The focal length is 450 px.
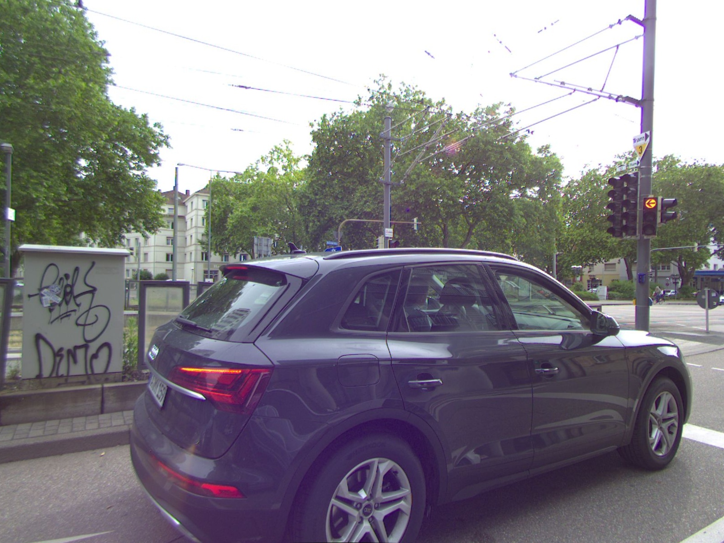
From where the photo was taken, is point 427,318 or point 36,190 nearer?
point 427,318

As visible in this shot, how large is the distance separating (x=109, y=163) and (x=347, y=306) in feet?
107

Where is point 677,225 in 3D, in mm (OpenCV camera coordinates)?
(42214, -5886, 61353)

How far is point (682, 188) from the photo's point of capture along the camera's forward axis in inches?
2390

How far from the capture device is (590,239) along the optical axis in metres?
73.1

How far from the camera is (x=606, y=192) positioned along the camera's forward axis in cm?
1049

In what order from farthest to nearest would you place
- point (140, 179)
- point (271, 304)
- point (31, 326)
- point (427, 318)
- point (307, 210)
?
point (307, 210) > point (140, 179) > point (31, 326) > point (427, 318) > point (271, 304)

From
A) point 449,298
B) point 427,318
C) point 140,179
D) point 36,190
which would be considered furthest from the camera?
point 140,179

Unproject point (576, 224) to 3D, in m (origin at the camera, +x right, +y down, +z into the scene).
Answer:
(35.02, -7.31, 74.12)

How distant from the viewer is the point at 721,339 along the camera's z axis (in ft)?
36.9

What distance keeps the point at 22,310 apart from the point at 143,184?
29.7 m

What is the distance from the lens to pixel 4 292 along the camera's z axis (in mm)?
3793

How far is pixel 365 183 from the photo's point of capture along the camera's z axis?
46119 millimetres

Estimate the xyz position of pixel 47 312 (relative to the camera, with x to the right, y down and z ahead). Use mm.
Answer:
(-2831, 359, 3910)

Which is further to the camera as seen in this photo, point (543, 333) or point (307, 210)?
point (307, 210)

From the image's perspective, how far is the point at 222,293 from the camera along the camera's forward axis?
2.98m

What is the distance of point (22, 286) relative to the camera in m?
3.81

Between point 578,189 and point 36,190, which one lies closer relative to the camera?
point 36,190

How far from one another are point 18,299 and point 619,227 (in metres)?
10.9

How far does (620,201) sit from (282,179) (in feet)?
147

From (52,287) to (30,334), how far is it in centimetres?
44

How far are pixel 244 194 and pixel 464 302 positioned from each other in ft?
209

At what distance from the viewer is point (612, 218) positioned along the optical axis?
1033 centimetres
